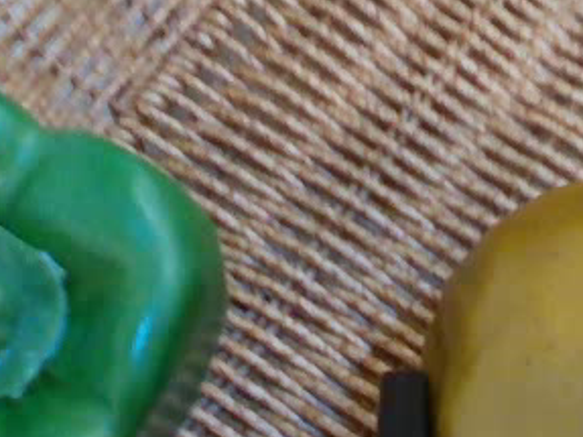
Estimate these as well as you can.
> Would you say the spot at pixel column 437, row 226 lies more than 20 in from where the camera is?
No
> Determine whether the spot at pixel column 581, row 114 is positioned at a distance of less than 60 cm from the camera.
Yes
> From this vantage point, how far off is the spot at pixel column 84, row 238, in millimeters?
I'd estimate 186 mm.
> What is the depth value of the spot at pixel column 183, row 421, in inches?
9.1 in from the camera.
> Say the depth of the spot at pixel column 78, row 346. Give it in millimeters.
The spot at pixel column 78, row 346 sits about 185 mm away.
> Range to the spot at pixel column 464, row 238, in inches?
The camera is 10.1 in from the spot at pixel column 464, row 238.
